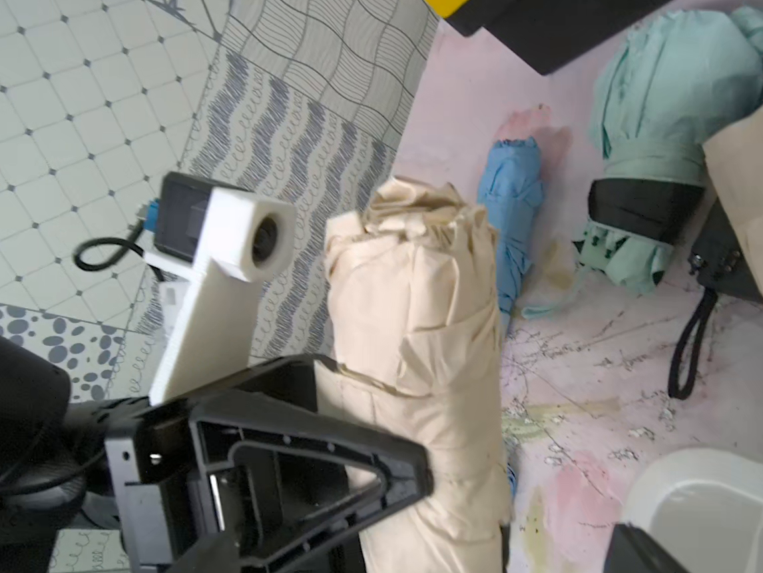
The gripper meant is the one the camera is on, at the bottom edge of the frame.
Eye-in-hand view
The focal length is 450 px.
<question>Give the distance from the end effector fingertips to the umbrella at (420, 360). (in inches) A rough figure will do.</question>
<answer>I'd put it at 2 inches.</answer>
